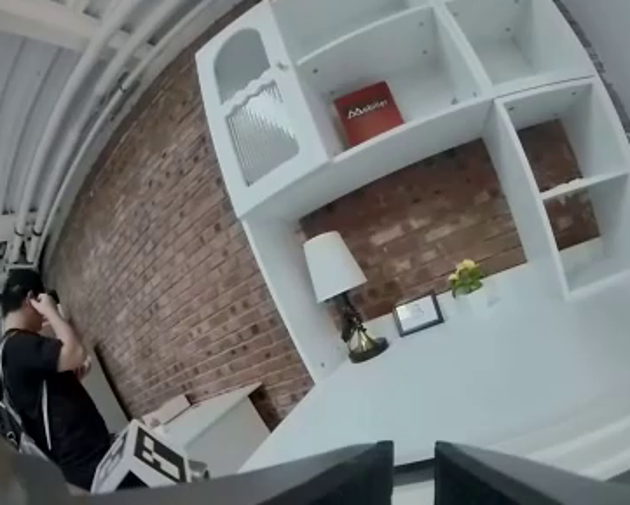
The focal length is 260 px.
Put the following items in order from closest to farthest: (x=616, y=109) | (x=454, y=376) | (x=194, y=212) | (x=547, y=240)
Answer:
1. (x=454, y=376)
2. (x=547, y=240)
3. (x=616, y=109)
4. (x=194, y=212)

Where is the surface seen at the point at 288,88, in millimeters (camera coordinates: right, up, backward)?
(-91, 435, -710)

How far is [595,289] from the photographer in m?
0.384

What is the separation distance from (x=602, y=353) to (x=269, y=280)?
0.771 m

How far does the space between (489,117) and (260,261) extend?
0.725 m

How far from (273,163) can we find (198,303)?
939 mm

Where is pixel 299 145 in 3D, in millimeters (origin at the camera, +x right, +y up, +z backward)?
(-48, 267, -694)

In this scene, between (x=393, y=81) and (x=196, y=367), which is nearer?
(x=393, y=81)

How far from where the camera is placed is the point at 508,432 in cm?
19.7

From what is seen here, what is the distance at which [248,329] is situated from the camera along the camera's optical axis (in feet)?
4.078

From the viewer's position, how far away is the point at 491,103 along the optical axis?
0.525 m

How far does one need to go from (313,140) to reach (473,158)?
53.3 centimetres

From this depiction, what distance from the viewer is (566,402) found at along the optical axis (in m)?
0.177

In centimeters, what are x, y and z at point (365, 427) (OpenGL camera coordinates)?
(6.7, -28.6, -37.4)

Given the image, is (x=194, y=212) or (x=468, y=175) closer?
(x=468, y=175)

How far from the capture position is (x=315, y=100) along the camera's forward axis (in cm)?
76.6

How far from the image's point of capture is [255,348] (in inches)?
48.50

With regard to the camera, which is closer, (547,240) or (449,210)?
(547,240)

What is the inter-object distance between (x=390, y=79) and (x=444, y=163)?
0.342m

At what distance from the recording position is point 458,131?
662 millimetres

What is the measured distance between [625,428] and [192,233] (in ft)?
5.287

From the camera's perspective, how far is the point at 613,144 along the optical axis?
0.377 metres

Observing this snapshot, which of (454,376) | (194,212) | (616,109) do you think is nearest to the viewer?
(454,376)
